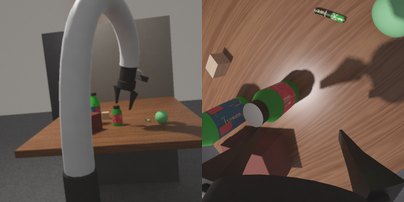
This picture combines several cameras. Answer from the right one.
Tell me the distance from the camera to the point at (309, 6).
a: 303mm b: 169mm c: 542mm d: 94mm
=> b
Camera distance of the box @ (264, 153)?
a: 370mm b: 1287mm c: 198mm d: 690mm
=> c
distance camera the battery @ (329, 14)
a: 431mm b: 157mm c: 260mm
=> b
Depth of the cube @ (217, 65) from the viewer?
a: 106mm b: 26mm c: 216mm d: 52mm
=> c
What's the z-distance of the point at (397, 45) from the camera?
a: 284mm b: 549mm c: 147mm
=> c
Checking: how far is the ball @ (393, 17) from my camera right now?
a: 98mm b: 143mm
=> a
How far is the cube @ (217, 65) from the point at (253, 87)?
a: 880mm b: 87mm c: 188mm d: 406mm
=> b
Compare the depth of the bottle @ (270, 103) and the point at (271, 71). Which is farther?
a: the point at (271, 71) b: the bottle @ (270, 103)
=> a
